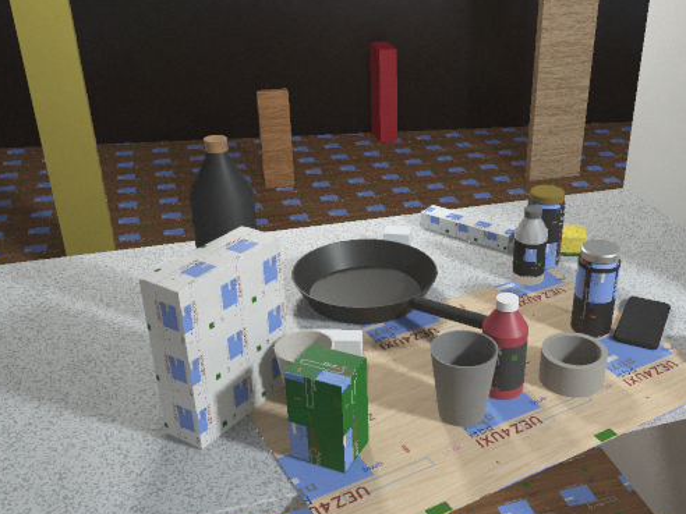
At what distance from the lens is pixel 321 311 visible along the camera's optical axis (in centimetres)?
128.7

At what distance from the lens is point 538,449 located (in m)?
0.99

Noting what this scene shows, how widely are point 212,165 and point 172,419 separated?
0.34 metres

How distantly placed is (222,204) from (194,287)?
21.3 cm

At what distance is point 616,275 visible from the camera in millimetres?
1162

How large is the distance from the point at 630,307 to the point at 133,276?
846mm

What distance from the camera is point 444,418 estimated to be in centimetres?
104.7

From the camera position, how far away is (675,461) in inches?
66.59

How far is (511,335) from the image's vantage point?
1.04 m

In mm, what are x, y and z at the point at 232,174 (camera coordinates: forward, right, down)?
(1137, -149, -112)

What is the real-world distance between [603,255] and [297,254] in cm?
58.6

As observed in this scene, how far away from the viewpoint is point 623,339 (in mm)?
1189

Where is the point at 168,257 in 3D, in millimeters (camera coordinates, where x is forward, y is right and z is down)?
(1511, -311, 1)

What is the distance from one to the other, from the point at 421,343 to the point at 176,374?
388 millimetres

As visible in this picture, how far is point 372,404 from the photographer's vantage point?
42.93 inches

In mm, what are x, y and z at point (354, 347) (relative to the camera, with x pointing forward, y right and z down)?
(1177, 18, 132)

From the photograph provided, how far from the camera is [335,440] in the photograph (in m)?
0.96
